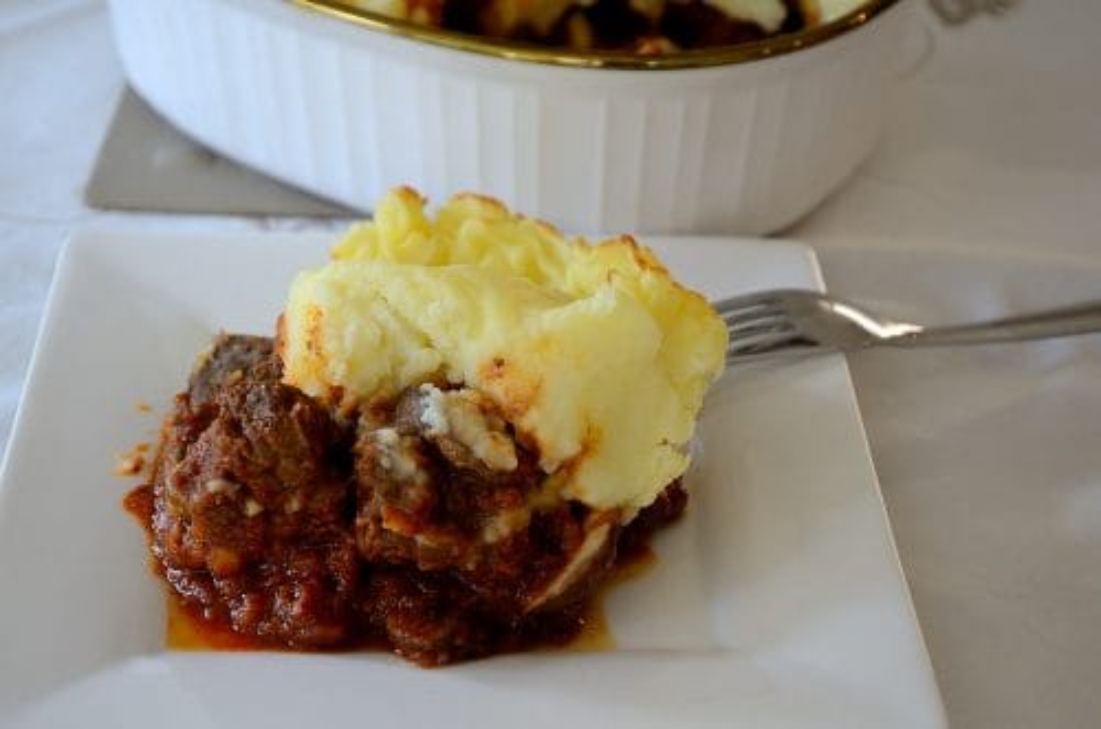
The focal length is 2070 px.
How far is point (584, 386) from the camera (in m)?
0.455
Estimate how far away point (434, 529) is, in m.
0.444
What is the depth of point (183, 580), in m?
0.468
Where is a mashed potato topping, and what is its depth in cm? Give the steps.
Position in the image: (514, 340)
Edges: (302, 274), (699, 397)
Apparent size = √((699 − 302)² + (397 − 274)²) = 416 px
Physical size ≈ 9.3 cm
Distance = focal length × physical size ÷ apparent size = 2070 × 9.3 ÷ 416 = 46.3 cm
